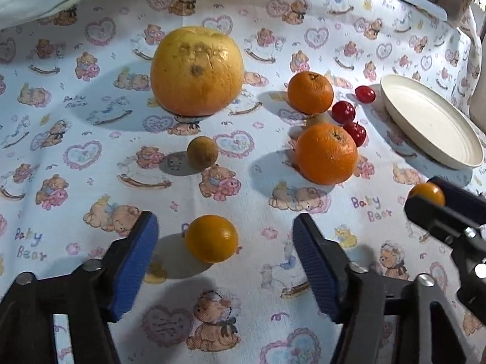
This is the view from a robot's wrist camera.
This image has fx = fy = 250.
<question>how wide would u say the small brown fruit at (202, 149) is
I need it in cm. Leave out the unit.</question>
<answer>2.4</answer>
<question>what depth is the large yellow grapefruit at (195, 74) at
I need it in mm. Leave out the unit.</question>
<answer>190</answer>
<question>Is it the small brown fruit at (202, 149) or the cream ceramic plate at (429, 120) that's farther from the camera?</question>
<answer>cream ceramic plate</answer>
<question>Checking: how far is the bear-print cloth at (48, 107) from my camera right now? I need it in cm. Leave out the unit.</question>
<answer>24.0</answer>
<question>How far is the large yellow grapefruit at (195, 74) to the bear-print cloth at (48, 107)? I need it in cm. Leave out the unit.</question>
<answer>19.1</answer>
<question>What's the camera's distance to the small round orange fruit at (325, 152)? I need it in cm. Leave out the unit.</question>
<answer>16.8</answer>
